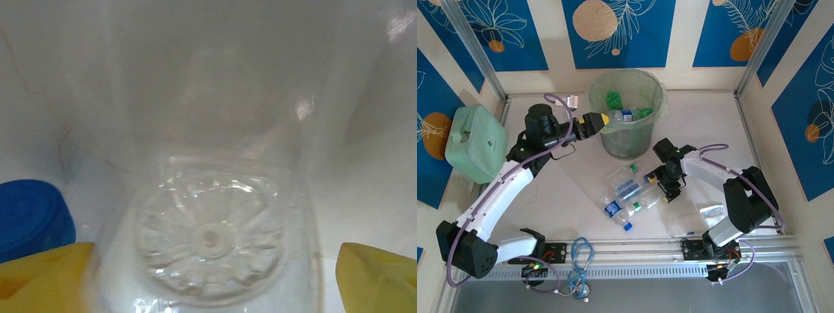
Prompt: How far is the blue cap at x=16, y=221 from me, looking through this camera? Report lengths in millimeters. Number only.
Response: 91

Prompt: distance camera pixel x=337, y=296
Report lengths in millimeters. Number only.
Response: 155

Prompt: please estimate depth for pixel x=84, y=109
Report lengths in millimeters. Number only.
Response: 100

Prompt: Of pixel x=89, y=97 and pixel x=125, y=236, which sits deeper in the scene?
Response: pixel x=125, y=236

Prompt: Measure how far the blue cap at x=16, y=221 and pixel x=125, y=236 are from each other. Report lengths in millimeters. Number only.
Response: 45

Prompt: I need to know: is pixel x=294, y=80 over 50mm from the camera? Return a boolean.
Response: True

